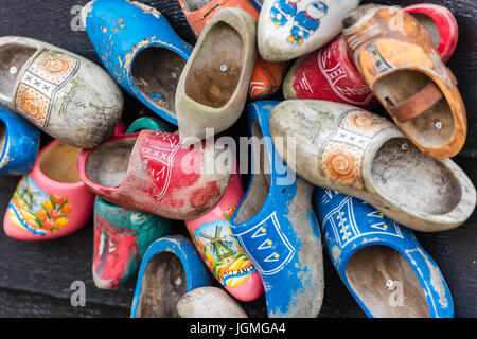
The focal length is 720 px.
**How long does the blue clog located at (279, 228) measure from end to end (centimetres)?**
28.0 cm.

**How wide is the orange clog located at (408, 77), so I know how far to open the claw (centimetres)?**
8.5 cm.

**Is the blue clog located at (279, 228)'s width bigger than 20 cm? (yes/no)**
No.

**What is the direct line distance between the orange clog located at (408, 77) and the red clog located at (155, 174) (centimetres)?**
34.8 cm.

